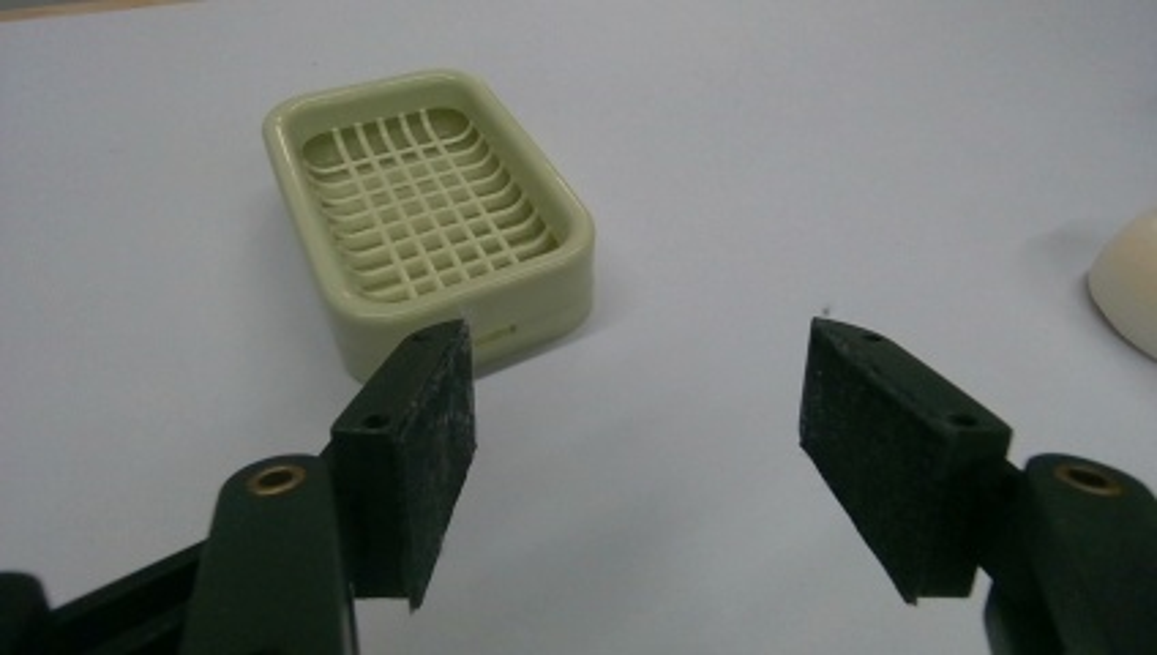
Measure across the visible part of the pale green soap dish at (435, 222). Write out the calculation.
Actual size ~ 8.2 cm
Edge pixels: (313, 263), (556, 175)
Size in the image = sqrt((556 - 313)**2 + (263 - 175)**2) = 258 px
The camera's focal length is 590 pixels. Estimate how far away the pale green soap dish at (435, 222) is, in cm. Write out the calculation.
Distance = focal length * actual size / size in the image = 590 * 8.2 / 258 = 18.8 cm
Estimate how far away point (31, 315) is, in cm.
18.9
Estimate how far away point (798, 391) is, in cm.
18.9
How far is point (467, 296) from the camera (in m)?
0.167
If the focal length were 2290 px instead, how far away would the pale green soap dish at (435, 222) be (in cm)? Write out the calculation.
Distance = focal length * actual size / size in the image = 2290 * 8.2 / 258 = 72.8 cm
